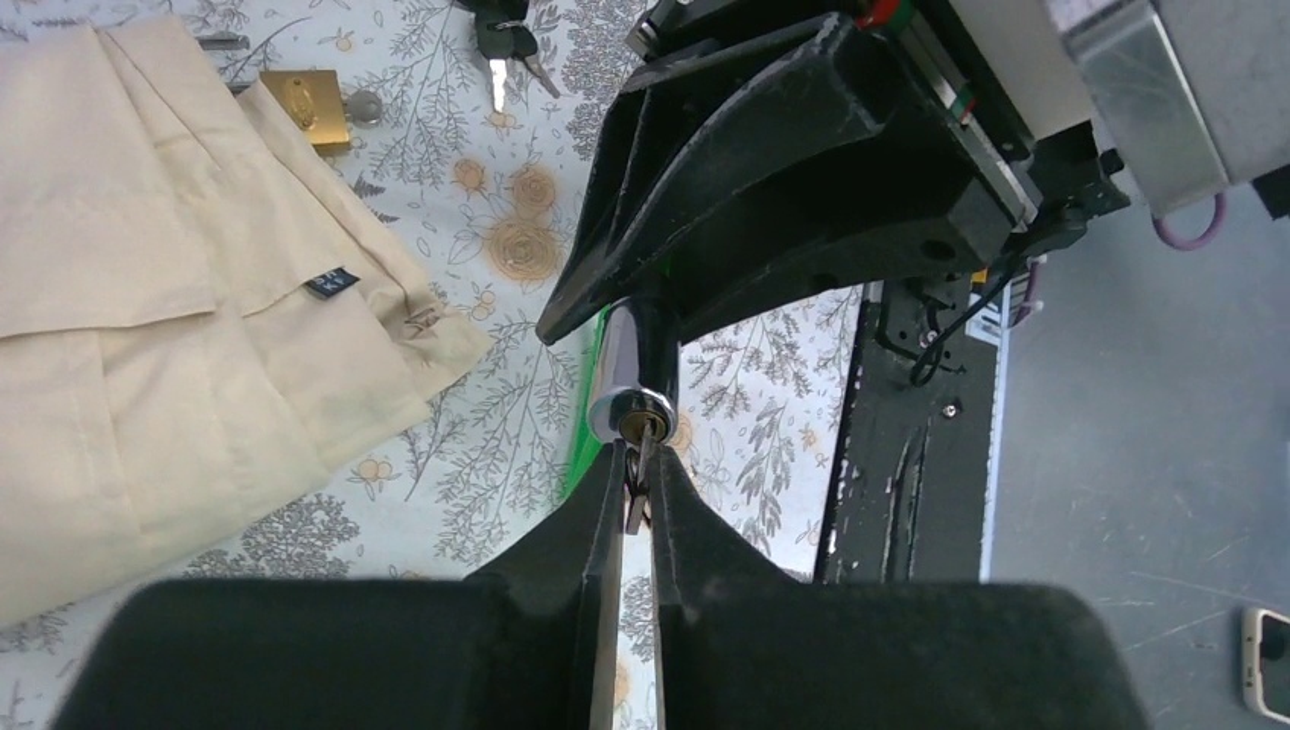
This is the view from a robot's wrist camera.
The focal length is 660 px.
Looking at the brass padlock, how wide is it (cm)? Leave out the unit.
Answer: 3.2
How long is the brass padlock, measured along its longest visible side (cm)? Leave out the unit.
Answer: 4.9
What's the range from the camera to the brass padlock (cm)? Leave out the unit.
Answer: 35.8
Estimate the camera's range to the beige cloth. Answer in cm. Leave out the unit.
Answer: 26.9
